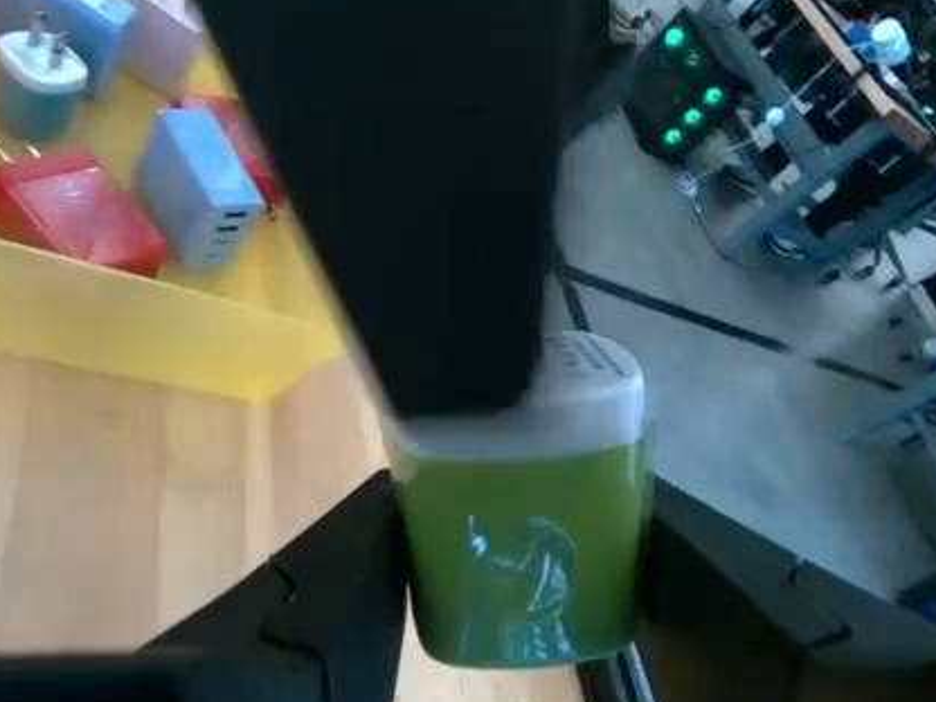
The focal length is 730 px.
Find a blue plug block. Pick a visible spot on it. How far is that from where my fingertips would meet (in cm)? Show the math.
Where the fingertips would meet: at (523, 502), depth ≈ 10.9 cm
Blue plug block: at (196, 190), depth ≈ 31.5 cm
Ahead = object depth − fingertip depth = 31.5 − 10.9 = 20.6 cm
Right of the fingertips ≈ -12.1 cm
Down from the fingertips ≈ -10.0 cm
Straight-line distance = √(ahead² + right² + down²) = √(20.6² + (-12.1)² + (-10.0)²) = 25.9 cm
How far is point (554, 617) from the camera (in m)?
0.087
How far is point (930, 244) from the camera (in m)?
3.796
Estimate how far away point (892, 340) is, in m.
3.741
